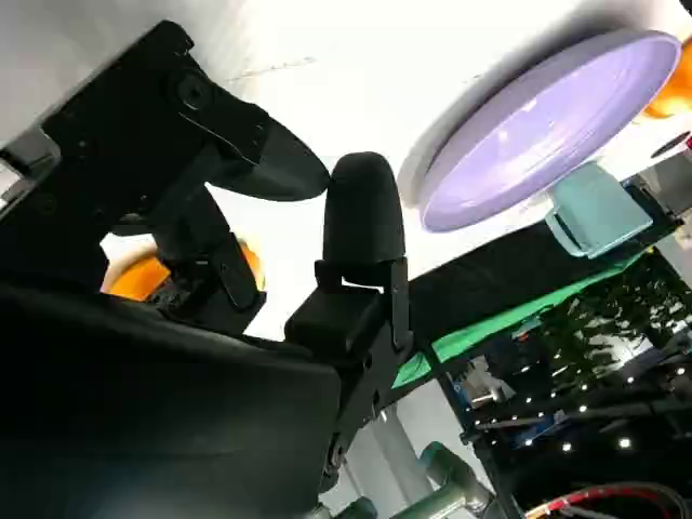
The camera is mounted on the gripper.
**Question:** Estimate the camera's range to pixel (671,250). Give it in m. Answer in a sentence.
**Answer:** It's roughly 2.34m from the lens.

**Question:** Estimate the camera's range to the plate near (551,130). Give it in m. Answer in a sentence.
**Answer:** It's roughly 0.34m from the lens.

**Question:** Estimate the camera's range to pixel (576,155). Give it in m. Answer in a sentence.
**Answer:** It's roughly 0.36m from the lens.

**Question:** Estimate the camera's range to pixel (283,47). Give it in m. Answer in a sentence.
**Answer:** It's roughly 0.15m from the lens.

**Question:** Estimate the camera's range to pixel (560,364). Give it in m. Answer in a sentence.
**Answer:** It's roughly 3.70m from the lens.

